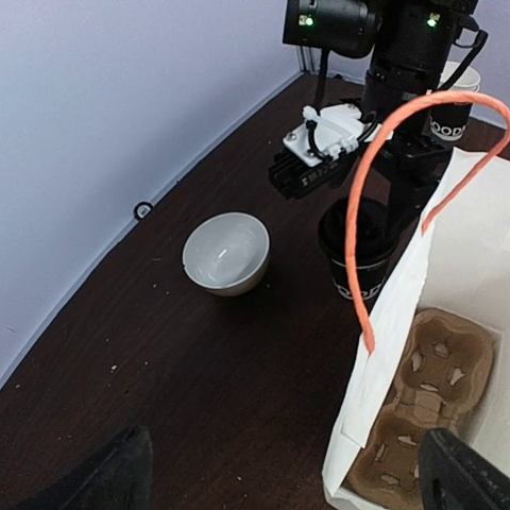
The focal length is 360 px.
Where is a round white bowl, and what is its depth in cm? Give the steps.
Location: (226, 249)
Opposite edges: (183, 254), (268, 254)
Size in the image = 268 − 183 = 85 px
Physical size ≈ 11.3 cm
Distance from the camera = focal length × physical size ÷ size in the image = 360 × 11.3 ÷ 85 = 47.9 cm
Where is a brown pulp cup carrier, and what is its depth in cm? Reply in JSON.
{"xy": [446, 361], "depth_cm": 37.9}
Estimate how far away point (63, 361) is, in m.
0.477
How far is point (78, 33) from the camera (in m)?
0.388
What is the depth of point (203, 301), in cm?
49.3
